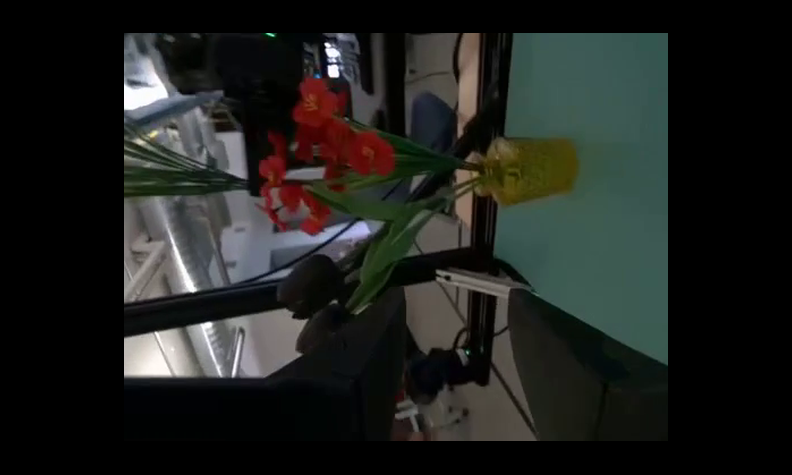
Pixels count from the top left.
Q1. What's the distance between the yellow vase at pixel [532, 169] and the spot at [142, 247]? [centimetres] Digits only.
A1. 443.8

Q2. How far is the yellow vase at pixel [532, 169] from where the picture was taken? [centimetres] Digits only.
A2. 34.8

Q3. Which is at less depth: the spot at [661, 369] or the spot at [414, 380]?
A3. spot at [661, 369]

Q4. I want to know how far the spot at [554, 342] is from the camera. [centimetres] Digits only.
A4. 7.3

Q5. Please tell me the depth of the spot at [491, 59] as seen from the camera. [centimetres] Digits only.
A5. 46.8

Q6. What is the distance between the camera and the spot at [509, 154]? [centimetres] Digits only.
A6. 35.4

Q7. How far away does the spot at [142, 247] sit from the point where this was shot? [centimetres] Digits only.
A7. 389.3

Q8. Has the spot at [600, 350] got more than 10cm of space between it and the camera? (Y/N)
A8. N

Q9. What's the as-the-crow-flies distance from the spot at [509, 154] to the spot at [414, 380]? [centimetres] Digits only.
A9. 44.5

